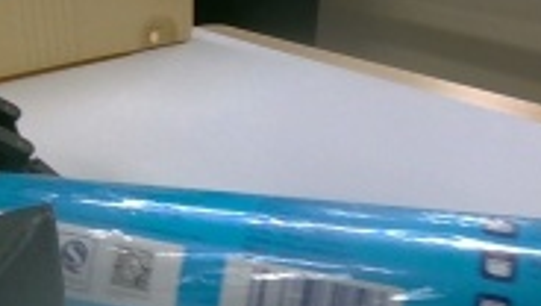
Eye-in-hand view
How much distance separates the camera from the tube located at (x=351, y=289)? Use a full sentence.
Measured from the camera, the tube located at (x=351, y=289) is 0.205 metres away.
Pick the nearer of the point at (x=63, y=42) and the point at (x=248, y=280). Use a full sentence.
Between the point at (x=63, y=42) and the point at (x=248, y=280), the one more in the foreground is the point at (x=248, y=280).
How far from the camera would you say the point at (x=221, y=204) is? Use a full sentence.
The distance between the lens and the point at (x=221, y=204) is 0.230 metres.
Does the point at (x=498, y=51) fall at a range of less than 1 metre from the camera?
No.
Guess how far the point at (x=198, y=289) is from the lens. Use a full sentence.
The camera sees the point at (x=198, y=289) at a depth of 0.214 metres.
